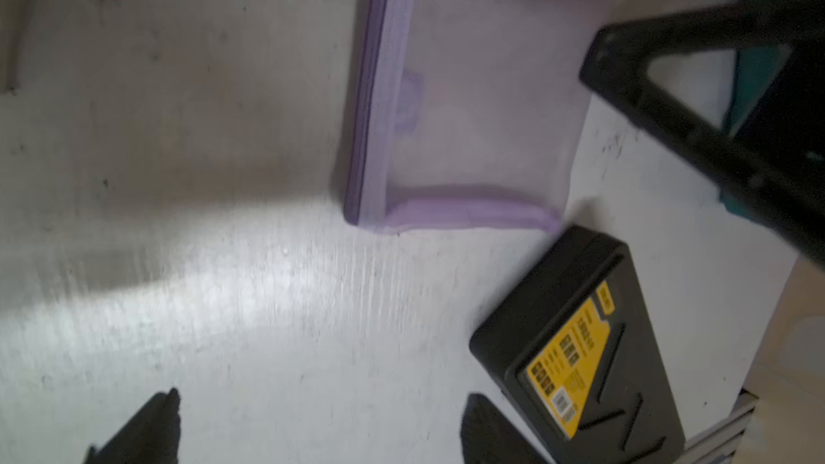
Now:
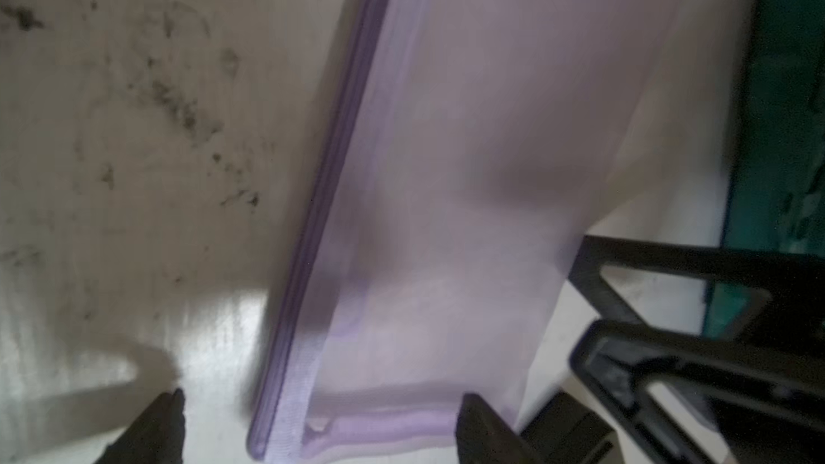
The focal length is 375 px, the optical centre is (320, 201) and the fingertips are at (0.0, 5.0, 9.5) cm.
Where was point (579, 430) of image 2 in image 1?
[592, 247]
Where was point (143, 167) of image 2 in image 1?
out of view
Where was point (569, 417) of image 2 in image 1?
[582, 241]
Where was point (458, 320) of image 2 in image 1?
[498, 125]
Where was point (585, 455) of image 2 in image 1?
[598, 266]
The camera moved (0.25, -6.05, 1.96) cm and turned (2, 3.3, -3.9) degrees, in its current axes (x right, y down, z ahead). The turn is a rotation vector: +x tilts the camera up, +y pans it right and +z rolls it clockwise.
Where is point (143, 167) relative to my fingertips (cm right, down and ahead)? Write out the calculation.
Same point in image 1: out of view, so can't triangulate
Depth ~ 7.8 cm
Right of the camera = (x - centre x) * depth / focal length = (143 - 320) * 7.8 / 375 = -3.7 cm
Down from the camera = (y - centre y) * depth / focal length = (167 - 201) * 7.8 / 375 = -0.7 cm
Offset = (right, down, depth) - fingertips = (-3.7, -0.7, 7.8) - (0.0, 5.0, 9.5) = (-3.7, -5.7, -1.7) cm
Between the fingers? no
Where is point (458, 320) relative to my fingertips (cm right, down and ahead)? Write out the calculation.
Same point in image 1: (498, 125)
Lens distortion: small
Corrected for the turn = (498, 125) rotated by (-2, -3.3, 3.9) degrees = (475, 151)
Parallax in y = 151 - 320 = -169 px
Pixels from centre = 151 - 201 = -50 px
Depth = (focal length * move down - pixels from centre * move ahead) / parallax = (375 * (-6.05) - (-50) * 1.96) / (-169) = (-2268.75 - (-98)) / (-169) = -2170.75 / (-169) = 12.8 cm
Right of the camera ~ 4.7 cm
Down from the camera ~ 3.8 cm
Offset = (right, down, depth) - fingertips = (4.7, 3.8, 12.8) - (0.0, 5.0, 9.5) = (4.7, -1.2, 3.3) cm
Between the fingers? no
